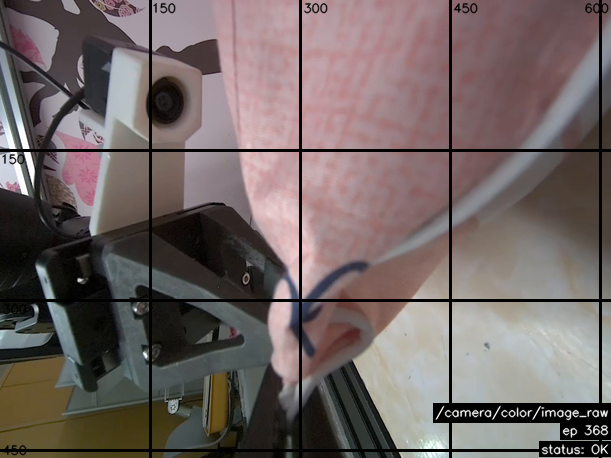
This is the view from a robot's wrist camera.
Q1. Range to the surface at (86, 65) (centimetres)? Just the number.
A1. 12

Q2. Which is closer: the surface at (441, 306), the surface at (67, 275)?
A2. surface at (67, 275)

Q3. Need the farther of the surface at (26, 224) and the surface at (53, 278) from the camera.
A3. surface at (26, 224)

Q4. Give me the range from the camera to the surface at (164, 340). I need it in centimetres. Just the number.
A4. 12

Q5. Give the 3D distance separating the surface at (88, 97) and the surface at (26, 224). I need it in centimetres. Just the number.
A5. 8

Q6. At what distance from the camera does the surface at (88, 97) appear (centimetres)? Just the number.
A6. 13

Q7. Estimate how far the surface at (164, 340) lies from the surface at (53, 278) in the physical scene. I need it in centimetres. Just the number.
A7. 5

